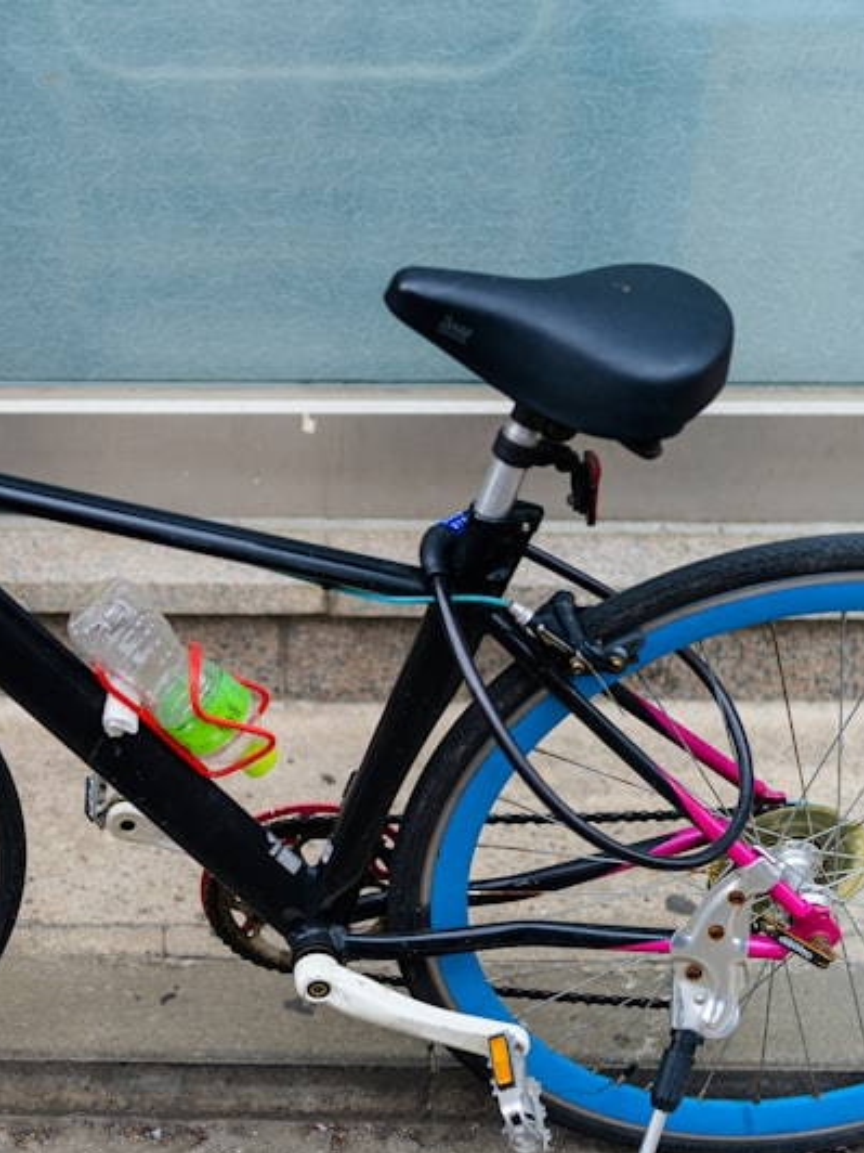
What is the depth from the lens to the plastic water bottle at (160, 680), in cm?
222.3
